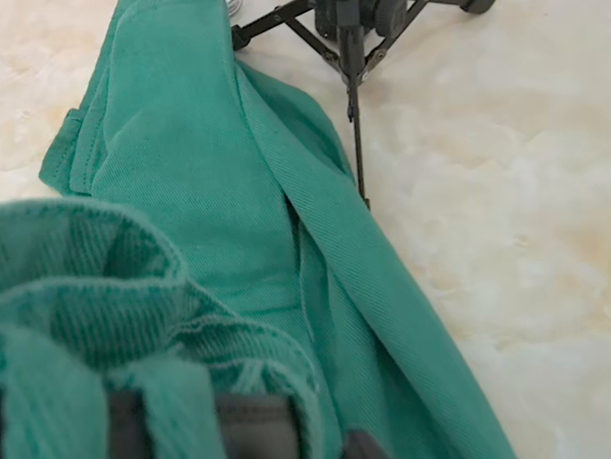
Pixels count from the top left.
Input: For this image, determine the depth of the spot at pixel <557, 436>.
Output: 29.2 centimetres
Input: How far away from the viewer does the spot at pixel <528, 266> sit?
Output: 31.9 centimetres
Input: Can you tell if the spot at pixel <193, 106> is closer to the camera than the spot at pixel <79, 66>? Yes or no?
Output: Yes
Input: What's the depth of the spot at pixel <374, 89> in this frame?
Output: 36.9 centimetres
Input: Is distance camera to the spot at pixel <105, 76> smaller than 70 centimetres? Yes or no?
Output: Yes
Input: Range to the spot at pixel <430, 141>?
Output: 35.1 centimetres
